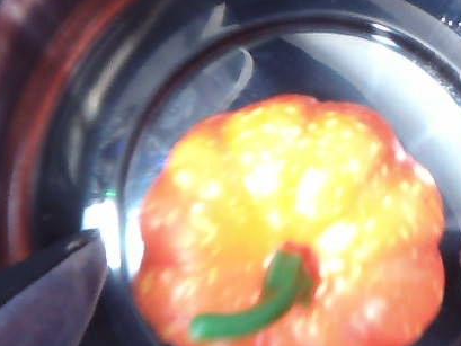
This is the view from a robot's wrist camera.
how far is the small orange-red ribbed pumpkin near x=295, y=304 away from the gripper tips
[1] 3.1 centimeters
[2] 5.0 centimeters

1

